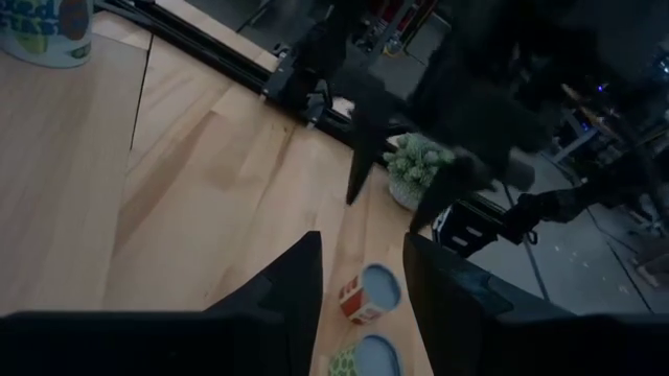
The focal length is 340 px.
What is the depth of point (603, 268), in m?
3.50
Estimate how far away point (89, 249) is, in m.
0.21
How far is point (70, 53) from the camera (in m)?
0.28
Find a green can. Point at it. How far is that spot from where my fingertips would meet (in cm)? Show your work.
Where the fingertips would meet: at (368, 250), depth ≈ 11.0 cm
Green can: at (370, 358), depth ≈ 37.5 cm
Ahead = object depth − fingertip depth = 37.5 − 11.0 = 26.5 cm
Right of the fingertips ≈ 2.8 cm
Down from the fingertips ≈ 16.8 cm
Straight-line distance = √(ahead² + right² + down²) = √(26.5² + 2.8² + 16.8²) = 31.5 cm
